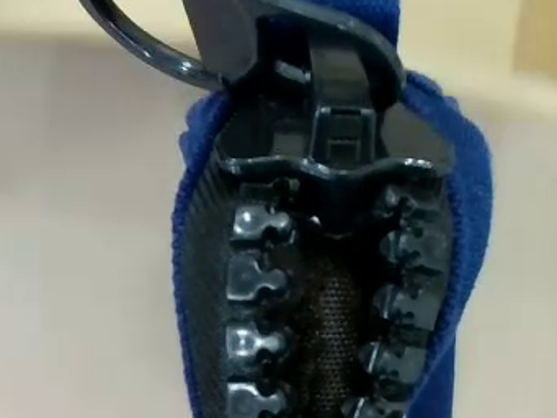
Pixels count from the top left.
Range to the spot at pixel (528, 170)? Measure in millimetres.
Depth: 368 millimetres.
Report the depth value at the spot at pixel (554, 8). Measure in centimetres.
Its depth is about 31.4 centimetres.
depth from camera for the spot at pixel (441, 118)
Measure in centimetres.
I'd say 11.1 centimetres.
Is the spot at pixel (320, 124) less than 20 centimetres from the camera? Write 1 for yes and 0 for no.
1
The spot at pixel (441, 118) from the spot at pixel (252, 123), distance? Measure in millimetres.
Looks like 41 millimetres.
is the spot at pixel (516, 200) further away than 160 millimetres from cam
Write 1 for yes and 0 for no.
1
